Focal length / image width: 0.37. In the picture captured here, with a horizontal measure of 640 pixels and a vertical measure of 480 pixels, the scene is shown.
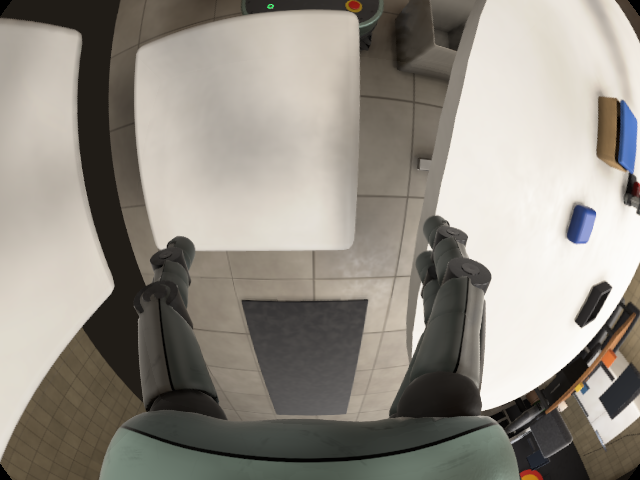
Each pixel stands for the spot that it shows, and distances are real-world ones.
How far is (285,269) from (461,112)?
3.276 ft

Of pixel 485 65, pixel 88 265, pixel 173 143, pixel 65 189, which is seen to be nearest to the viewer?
pixel 485 65

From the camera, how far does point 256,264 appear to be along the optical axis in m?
1.057

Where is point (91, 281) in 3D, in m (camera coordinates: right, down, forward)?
(-0.355, 0.064, 0.238)

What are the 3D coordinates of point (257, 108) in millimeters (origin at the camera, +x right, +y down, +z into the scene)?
(-110, -231, 360)

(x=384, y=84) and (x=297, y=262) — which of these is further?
(x=297, y=262)

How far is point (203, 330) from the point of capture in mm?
1252

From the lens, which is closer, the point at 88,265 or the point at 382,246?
the point at 88,265

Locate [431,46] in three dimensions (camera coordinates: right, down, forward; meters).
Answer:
(0.307, -0.532, 0.440)

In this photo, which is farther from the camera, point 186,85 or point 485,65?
point 186,85

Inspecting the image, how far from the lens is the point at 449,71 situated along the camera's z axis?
0.599m

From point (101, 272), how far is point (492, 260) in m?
0.537

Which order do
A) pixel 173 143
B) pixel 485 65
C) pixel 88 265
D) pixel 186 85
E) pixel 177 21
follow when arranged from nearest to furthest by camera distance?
pixel 485 65, pixel 88 265, pixel 186 85, pixel 173 143, pixel 177 21

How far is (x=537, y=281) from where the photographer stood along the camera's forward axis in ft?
0.702

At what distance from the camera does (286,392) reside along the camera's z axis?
1534mm

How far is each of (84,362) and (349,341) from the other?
2.592 metres

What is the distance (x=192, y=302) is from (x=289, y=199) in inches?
41.94

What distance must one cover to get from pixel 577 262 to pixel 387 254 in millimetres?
851

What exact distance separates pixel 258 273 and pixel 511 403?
492.0 centimetres

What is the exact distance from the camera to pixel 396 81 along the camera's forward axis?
2.409 ft

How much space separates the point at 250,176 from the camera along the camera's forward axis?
0.413 m

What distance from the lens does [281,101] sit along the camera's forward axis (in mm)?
357

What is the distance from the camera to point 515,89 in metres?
0.124
